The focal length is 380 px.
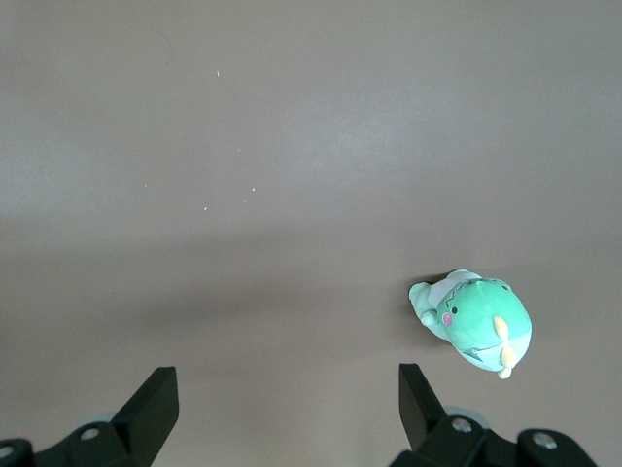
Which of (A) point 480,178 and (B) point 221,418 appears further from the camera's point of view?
(B) point 221,418

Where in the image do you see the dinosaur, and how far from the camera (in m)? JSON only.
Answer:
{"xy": [475, 322], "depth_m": 0.436}

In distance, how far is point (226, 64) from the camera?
0.554 m

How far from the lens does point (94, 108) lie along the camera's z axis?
1.840 feet

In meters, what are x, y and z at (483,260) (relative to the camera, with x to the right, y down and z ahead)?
(0.274, 0.040, 0.602)

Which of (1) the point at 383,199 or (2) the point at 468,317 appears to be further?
(1) the point at 383,199

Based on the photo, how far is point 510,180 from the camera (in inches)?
23.01

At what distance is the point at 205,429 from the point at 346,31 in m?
0.680

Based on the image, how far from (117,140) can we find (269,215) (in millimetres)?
258

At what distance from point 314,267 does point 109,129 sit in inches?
14.85

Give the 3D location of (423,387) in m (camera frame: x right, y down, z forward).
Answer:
(0.037, 0.051, 0.125)

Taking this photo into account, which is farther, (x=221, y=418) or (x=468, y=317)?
(x=221, y=418)

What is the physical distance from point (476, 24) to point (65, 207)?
684 millimetres

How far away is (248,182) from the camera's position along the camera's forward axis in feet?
1.905

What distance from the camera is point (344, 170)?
22.84 inches

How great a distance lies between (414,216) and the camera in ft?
1.940

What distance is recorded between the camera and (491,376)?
63.2cm

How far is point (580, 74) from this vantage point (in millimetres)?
562
